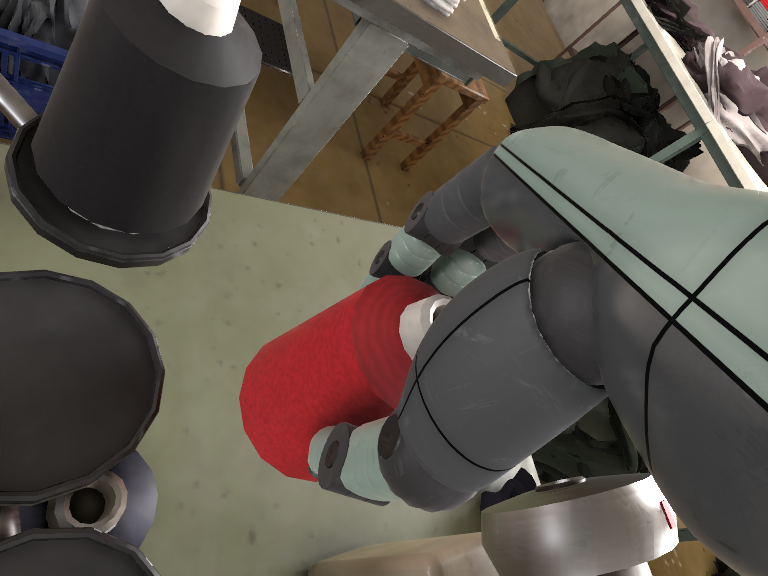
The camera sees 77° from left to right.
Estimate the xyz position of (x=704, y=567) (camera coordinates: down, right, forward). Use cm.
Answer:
(124.2, 142.4, 215.0)

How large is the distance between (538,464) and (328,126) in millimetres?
1306

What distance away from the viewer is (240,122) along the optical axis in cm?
139.4

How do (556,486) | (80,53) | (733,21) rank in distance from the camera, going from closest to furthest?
(80,53), (556,486), (733,21)

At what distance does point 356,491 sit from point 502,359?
0.075 m

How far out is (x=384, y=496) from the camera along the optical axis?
136 millimetres

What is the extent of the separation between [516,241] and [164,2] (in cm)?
13.9

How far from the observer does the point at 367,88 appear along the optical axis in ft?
3.530

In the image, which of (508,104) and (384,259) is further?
(508,104)

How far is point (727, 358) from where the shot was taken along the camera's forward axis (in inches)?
2.40

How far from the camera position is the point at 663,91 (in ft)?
13.186

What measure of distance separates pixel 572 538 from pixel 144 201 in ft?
0.726

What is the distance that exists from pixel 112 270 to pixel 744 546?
0.381 meters

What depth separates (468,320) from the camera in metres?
0.098

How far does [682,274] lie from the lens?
0.231ft

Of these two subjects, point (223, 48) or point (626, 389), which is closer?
point (626, 389)

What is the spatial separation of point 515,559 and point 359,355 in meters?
0.115

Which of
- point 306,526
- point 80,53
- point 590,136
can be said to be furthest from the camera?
point 306,526

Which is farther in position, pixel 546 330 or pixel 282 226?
pixel 282 226

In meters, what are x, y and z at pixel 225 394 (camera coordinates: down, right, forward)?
(0.080, -0.119, 0.363)

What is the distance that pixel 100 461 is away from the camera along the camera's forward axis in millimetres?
187

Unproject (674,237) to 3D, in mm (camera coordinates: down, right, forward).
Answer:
(-8, 45, 74)

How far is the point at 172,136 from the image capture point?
0.182m
